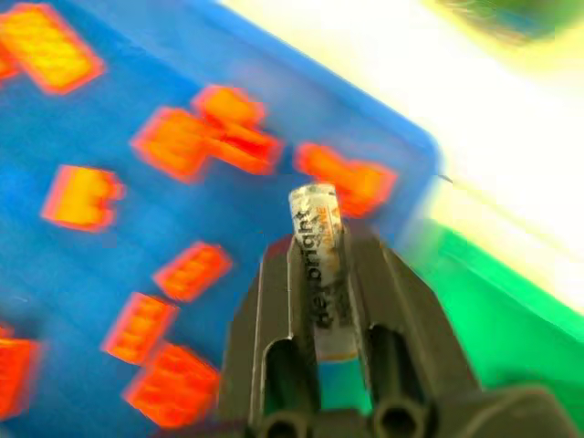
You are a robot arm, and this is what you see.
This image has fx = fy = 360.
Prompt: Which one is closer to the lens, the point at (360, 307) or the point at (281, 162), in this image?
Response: point at (360, 307)

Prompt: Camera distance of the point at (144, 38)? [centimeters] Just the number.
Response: 22.3

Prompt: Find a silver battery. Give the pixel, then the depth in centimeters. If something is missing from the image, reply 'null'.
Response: (314, 214), 9.5 centimeters

